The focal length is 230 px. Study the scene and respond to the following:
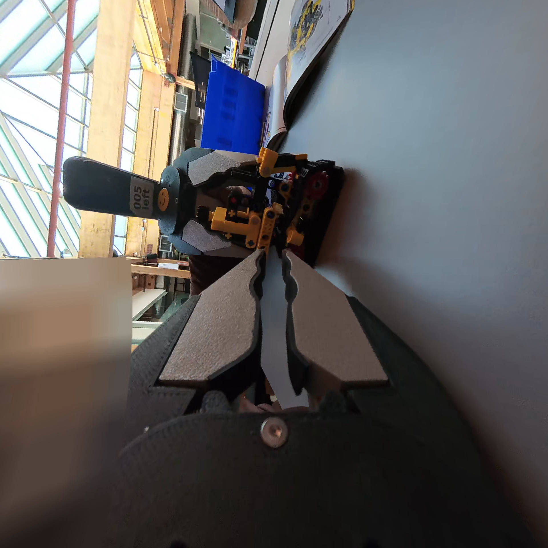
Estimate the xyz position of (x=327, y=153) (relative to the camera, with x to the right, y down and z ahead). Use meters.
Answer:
(0.038, -0.085, 0.162)

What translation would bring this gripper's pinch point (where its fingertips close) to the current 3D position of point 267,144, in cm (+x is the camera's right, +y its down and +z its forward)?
(-0.8, -15.0, 13.9)

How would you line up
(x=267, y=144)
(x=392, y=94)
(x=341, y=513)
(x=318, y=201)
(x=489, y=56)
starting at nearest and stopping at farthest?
1. (x=341, y=513)
2. (x=489, y=56)
3. (x=392, y=94)
4. (x=318, y=201)
5. (x=267, y=144)

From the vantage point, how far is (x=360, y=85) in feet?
0.432

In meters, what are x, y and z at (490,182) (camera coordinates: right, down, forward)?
(0.060, -0.026, 0.064)

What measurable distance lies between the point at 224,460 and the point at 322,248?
12.6cm

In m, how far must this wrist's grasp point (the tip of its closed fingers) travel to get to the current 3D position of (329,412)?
0.109

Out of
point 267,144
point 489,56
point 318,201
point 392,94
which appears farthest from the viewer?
point 267,144

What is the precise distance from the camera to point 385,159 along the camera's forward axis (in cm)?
10.5

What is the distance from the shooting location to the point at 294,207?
0.142 m

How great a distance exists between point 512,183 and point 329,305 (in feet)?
0.203

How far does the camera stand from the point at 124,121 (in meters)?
4.684

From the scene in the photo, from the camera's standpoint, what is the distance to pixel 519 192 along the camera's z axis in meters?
0.058

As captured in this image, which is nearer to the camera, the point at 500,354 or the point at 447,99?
the point at 500,354

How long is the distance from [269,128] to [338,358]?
0.304 m

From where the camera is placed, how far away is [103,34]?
4.310 meters

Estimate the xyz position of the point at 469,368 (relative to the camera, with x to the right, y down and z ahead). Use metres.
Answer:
(0.054, 0.026, 0.064)

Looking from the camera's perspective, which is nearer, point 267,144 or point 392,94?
point 392,94

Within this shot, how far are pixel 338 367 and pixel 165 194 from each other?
0.260 metres

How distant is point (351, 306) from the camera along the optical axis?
0.090 meters

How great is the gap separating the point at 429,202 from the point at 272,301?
18.2 centimetres

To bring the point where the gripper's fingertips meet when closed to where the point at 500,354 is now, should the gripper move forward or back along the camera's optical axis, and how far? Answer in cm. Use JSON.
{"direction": "back", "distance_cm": 9.5}

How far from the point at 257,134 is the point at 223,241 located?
1.103 feet

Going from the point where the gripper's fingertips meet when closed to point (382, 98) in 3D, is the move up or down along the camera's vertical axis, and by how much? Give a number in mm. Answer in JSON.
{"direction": "up", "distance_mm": 72}

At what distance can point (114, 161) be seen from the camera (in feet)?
15.104

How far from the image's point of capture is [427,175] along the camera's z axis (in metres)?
0.083
